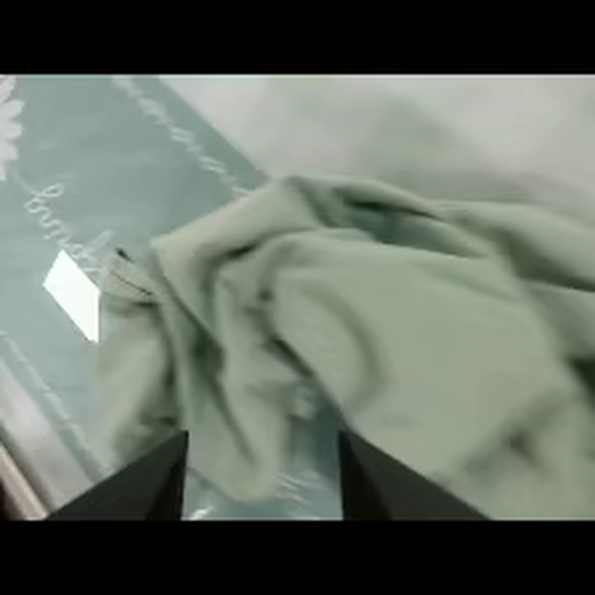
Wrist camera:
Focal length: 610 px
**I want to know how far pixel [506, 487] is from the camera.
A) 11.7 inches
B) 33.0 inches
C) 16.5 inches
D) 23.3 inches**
A

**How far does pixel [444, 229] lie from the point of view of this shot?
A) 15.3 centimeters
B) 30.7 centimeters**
B

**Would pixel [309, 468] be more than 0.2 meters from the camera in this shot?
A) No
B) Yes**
B

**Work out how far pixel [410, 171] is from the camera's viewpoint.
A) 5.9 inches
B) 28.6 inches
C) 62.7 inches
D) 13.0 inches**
D

